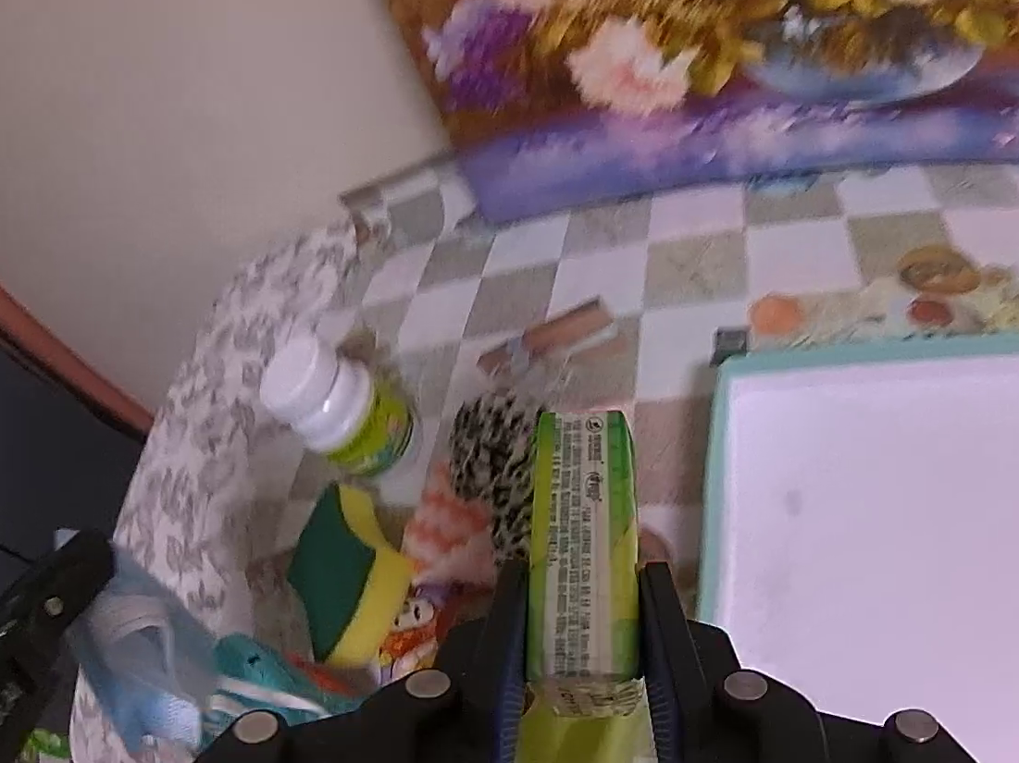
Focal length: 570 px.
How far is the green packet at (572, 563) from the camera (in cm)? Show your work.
Real size ≈ 2.1 cm
Opposite edges: (529, 565), (636, 562)
Size in the image = √((636 - 529)² + (565 - 562)²) = 107 px
Depth = focal length × real size / size in the image = 570 × 2.1 / 107 = 11.2 cm
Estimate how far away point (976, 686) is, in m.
0.174
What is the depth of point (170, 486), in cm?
48.3
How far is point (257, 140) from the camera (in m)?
0.507
